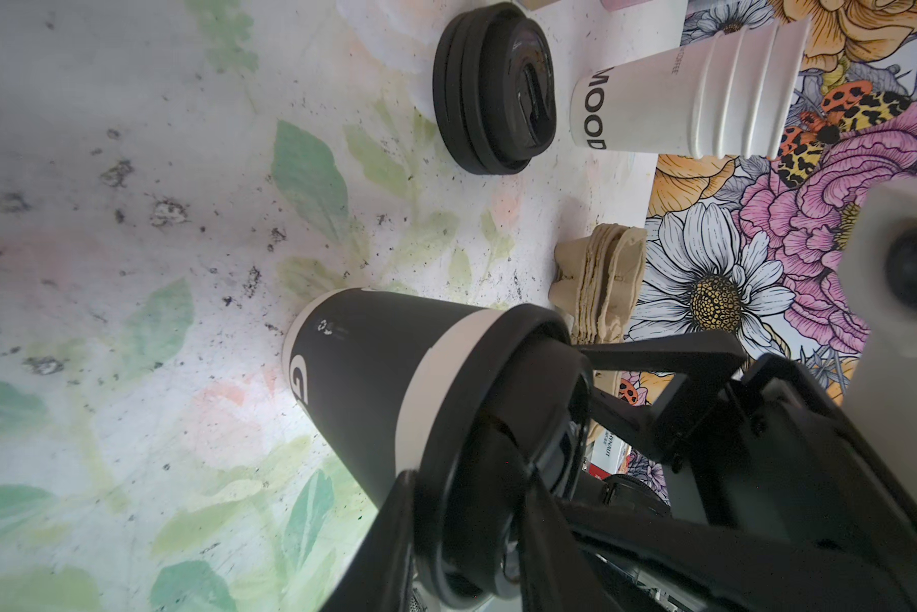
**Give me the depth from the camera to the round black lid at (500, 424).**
8.8 cm

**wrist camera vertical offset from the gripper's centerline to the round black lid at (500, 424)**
up by 2.1 cm

